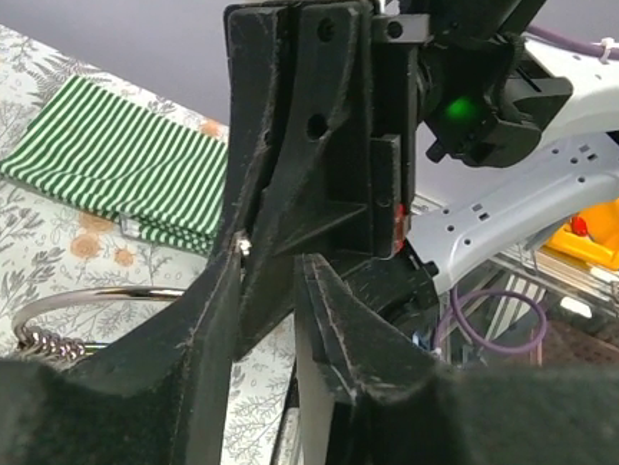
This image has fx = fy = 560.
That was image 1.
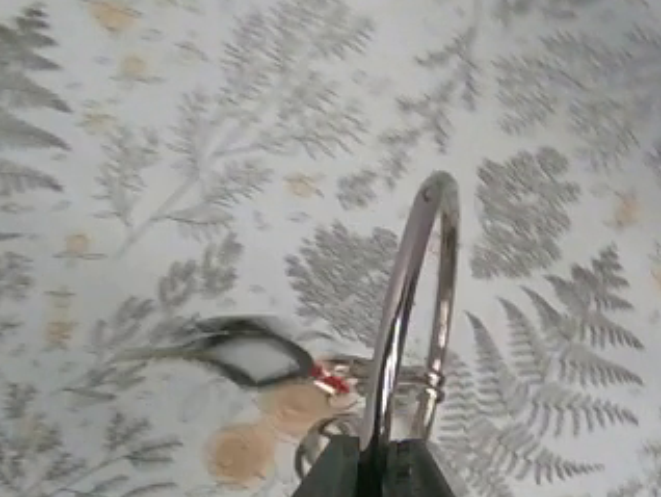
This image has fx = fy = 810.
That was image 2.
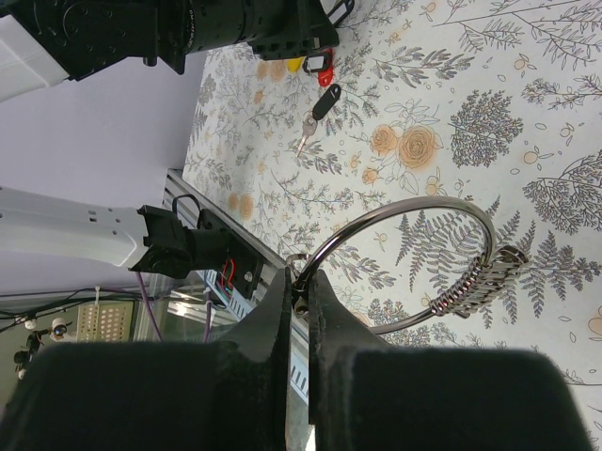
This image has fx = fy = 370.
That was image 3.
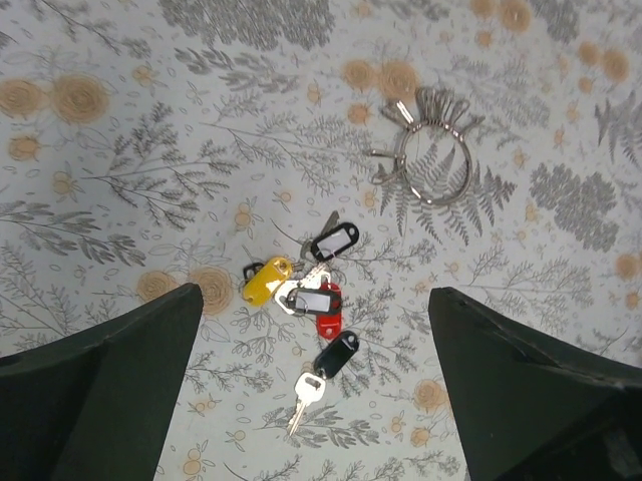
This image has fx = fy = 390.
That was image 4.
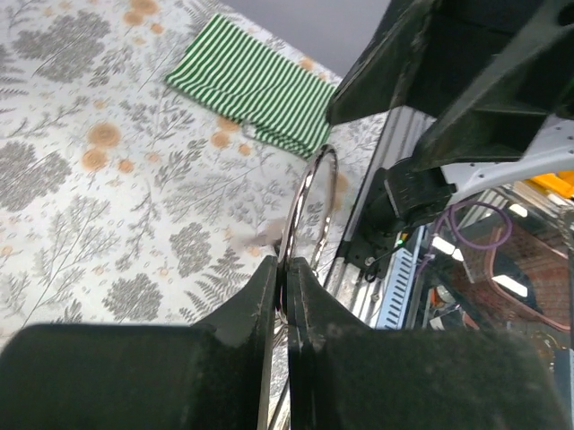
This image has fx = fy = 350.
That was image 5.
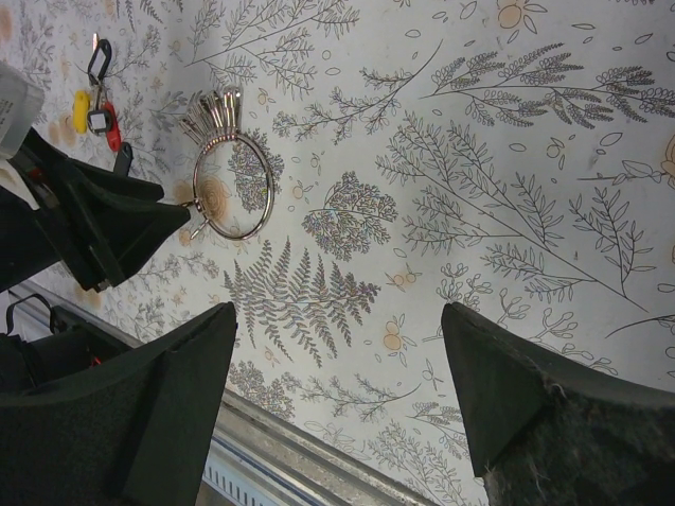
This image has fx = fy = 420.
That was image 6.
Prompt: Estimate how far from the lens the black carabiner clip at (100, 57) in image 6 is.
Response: Somewhere near 15.9 inches.

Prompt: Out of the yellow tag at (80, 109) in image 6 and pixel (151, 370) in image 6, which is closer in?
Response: Pixel (151, 370) in image 6 is nearer.

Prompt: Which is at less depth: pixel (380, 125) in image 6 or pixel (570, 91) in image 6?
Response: Should be pixel (570, 91) in image 6.

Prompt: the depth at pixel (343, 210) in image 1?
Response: It's 8.4 inches away.

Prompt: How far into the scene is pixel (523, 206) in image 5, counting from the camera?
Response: About 29.1 inches.

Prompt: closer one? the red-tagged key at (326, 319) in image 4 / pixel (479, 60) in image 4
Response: The red-tagged key at (326, 319) in image 4 is closer to the camera.

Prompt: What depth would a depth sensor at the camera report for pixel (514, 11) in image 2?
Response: I'd say 16.3 inches.

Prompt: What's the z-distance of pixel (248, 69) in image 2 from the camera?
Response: The depth is 15.9 inches.

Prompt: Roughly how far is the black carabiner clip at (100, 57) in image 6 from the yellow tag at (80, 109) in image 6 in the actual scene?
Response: They're about 2.8 inches apart.

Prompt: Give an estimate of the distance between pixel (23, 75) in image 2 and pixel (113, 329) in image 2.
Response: 4.9 inches

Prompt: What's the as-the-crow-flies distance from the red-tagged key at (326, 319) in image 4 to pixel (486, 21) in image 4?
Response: Looks like 14.0 inches.

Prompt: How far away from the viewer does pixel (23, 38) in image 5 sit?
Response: Estimated at 19.2 inches.

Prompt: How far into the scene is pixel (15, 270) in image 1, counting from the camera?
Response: Looks like 19.6 inches.

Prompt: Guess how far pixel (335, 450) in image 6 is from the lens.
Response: About 12.8 inches from the camera.

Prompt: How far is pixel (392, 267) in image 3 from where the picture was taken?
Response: It's 13.9 inches away.

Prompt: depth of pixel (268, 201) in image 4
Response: Pixel (268, 201) in image 4 sits about 13.2 inches away.

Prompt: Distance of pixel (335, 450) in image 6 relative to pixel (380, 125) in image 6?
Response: My estimate is 9.7 inches.

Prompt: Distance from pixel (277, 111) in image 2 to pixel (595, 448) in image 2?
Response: Around 8.9 inches.

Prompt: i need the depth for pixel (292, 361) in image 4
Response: I'd say 13.0 inches.

